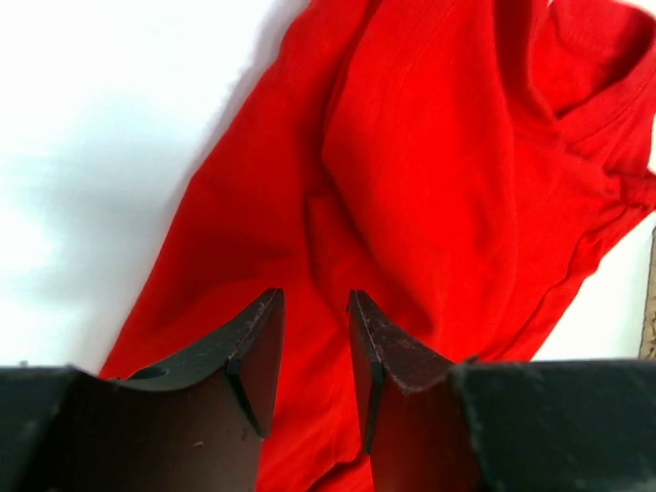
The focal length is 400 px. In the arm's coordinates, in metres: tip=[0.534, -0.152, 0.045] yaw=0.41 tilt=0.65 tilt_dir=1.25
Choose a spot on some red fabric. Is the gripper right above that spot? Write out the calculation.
Red fabric: at (440, 154)
Spot straight below the gripper: (294, 273)
Offset right in the picture ~ 0.067 m
Offset up in the picture ~ 0.043 m
Picture right, in the arm's axes = (cos(yaw), sin(yaw)) = (cos(0.41), sin(0.41)) = (0.917, 0.399)
Picture up, in the arm's axes = (-sin(yaw), cos(yaw)) = (-0.399, 0.917)
Move = offset right * picture right + offset up * picture up = 0.067 * (0.917, 0.399) + 0.043 * (-0.399, 0.917) = (0.044, 0.066) m
Goal = tip + move = (0.534, -0.152) + (0.044, 0.066) = (0.578, -0.086) m
Length of the move = sqrt(0.044**2 + 0.066**2) = 0.079 m
Lined up (within 0.02 m)? 0.079 >= 0.02, so no
